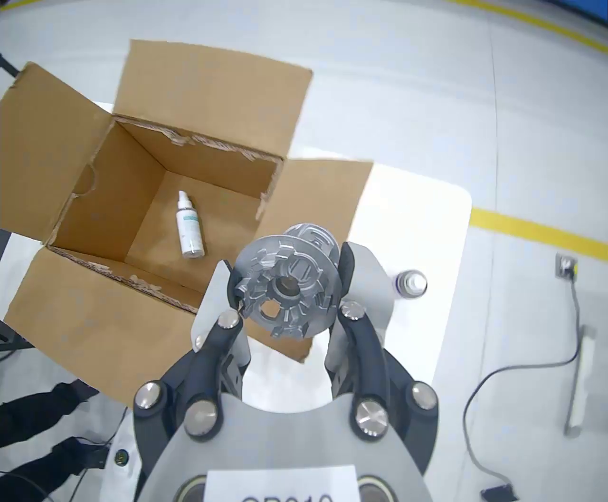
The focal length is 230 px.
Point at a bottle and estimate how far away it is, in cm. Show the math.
Location: (191, 239)
Opposite edges: (181, 190), (194, 257)
Span in the image = sqrt((194 - 181)^2 + (257 - 190)^2) = 68 px
Real span ≈ 13.0 cm
Distance from the camera = focal length * real span / span in the image = 230 * 13.0 / 68 = 44.0 cm
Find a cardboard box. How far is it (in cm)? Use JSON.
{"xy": [108, 298], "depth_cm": 28.3}
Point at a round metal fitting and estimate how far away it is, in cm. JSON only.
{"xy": [148, 394], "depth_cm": 6.7}
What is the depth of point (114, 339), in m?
0.27
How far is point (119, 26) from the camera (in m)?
1.48
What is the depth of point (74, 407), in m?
0.87
